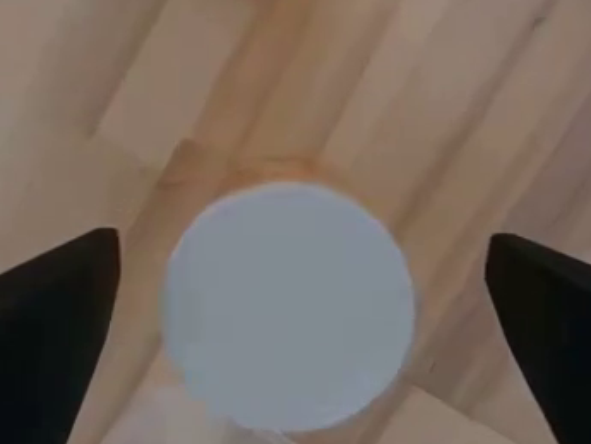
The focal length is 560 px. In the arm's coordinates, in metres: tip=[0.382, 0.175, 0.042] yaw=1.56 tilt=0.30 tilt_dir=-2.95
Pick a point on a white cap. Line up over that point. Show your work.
White cap: at (288, 302)
Going straight down, the gripper lands at: (315, 263)
Offset right in the image ≈ -0.005 m
Offset up in the image ≈ -0.003 m
Image right, in the arm's axes = (cos(yaw), sin(yaw)) = (cos(1.56), sin(1.56)) = (0.011, 1.000)
Image up, in the arm's axes = (-sin(yaw), cos(yaw)) = (-1.000, 0.011)
Move = offset right · image right + offset up · image up = -0.005 · (0.011, 1.000) + (-0.003) · (-1.000, 0.011) = (0.003, -0.005) m
Target = tip + move = (0.382, 0.175) + (0.003, -0.005) = (0.385, 0.170) m
Distance to move = √(0.003² + (-0.005)²) = 0.006 m
Already lined up (within 0.02 m)? 0.006 < 0.02, so yes
